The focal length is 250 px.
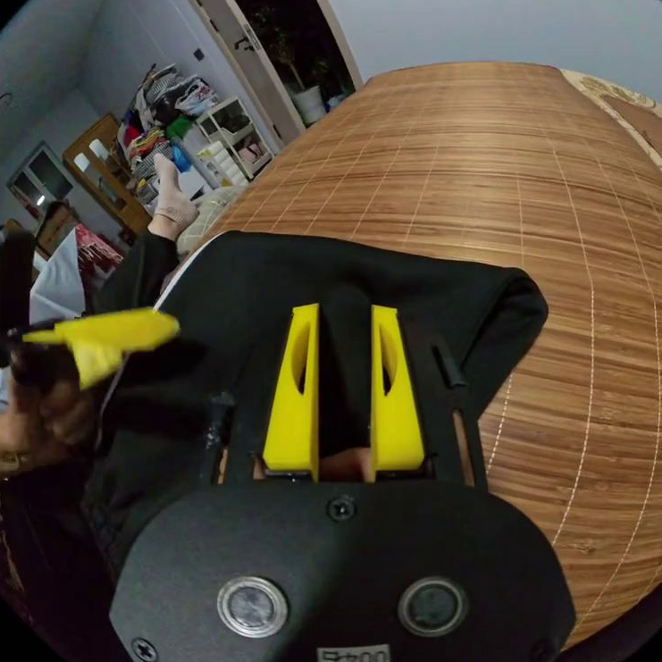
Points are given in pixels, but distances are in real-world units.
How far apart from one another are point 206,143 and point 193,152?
15.5cm

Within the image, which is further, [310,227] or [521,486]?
[310,227]

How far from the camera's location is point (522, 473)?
117 millimetres

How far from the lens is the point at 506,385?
0.15 meters

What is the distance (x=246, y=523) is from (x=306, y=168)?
0.53 m

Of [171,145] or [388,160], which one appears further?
[171,145]

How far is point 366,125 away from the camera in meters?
0.45

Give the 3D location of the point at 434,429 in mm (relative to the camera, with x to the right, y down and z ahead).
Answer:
(30, 29, 67)

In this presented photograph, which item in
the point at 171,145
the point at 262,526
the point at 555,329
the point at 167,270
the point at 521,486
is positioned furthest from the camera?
the point at 171,145

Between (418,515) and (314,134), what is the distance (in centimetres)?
73.9

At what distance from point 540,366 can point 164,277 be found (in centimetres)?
76.4

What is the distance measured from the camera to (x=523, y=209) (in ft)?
0.66

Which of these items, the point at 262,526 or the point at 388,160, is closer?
the point at 262,526

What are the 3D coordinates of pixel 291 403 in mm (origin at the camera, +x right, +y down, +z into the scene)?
(-13, 23, 77)

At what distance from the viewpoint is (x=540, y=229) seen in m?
0.18

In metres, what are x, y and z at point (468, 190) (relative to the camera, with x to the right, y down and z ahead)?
(0.163, -0.168, 0.245)

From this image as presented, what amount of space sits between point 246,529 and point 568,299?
246 millimetres

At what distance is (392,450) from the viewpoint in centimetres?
6.4

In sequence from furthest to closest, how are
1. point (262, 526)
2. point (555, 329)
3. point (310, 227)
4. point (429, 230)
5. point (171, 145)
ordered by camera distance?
point (171, 145) > point (310, 227) > point (429, 230) > point (555, 329) > point (262, 526)

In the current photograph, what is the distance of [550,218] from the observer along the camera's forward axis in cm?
18.2

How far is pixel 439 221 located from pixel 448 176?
95 millimetres

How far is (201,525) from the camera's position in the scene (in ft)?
0.14

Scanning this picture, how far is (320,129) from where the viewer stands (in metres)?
0.54
